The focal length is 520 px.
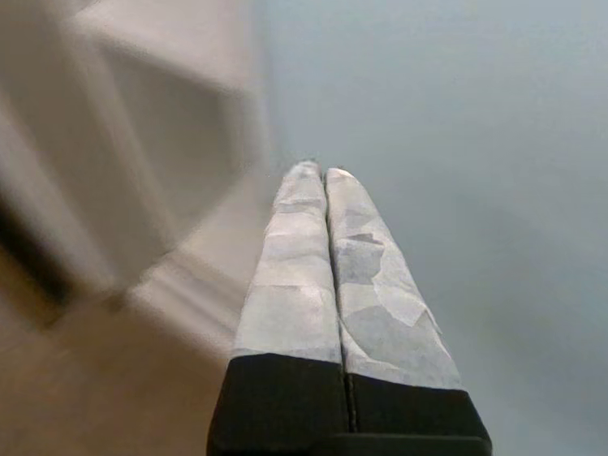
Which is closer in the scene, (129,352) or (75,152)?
(75,152)

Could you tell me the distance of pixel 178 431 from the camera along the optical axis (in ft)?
2.718

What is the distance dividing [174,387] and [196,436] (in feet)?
0.296

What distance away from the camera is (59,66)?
601mm

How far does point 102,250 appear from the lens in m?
0.793

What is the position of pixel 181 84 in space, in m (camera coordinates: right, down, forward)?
(-0.183, -0.212, 0.754)

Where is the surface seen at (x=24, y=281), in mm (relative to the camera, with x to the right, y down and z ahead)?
(-470, 91, 844)

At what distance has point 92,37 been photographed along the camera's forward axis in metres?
0.594

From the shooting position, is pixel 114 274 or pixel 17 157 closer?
pixel 17 157

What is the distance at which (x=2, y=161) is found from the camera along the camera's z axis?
2.028 ft

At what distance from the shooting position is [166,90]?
0.735 m

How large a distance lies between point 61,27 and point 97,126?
147mm

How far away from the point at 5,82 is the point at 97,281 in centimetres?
42.4

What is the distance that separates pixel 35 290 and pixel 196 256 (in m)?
0.287

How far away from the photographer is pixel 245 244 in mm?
918

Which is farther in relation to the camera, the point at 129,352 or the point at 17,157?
the point at 129,352

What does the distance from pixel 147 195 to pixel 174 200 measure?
0.065 metres

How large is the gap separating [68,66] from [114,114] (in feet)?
0.286

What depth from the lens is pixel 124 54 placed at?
25.47 inches

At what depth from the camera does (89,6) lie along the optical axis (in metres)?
0.542

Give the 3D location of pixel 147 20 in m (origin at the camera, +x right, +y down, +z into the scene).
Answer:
(-0.161, -0.212, 0.515)
